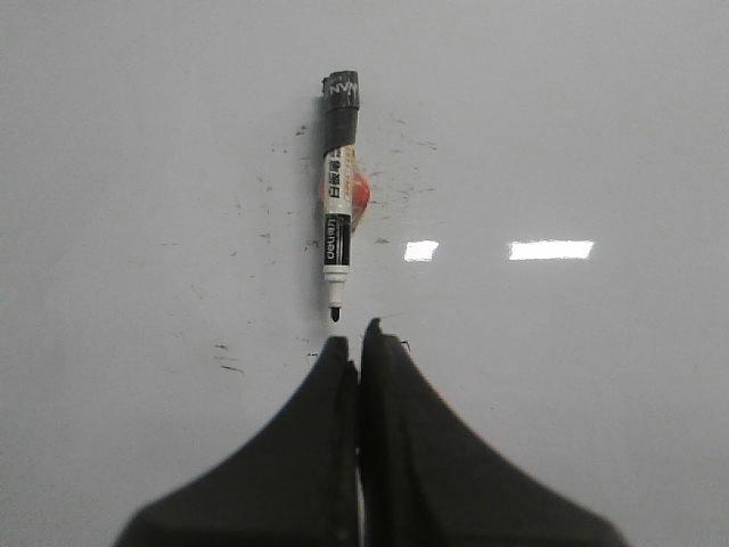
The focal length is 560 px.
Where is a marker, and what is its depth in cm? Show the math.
Location: (340, 86)
Edges: (340, 72), (340, 311)
Apparent size = 311 - 72 = 239 px
Actual size ~ 13.1 cm
Distance from the camera = focal length * actual size / apparent size = 560 * 13.1 / 239 = 30.7 cm
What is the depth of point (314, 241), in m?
0.332
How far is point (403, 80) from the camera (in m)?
0.337
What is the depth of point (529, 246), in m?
0.335
